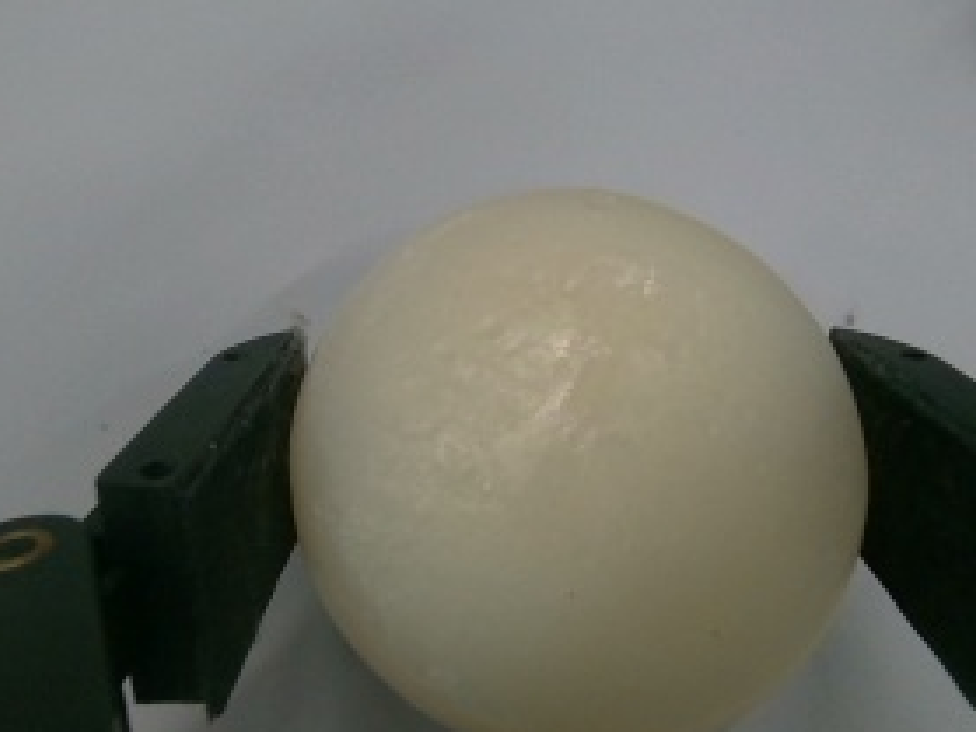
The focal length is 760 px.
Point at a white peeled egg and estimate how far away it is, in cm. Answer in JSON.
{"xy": [582, 467], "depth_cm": 7.1}
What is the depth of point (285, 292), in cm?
12.5
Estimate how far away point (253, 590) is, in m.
0.077
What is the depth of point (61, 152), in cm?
13.4
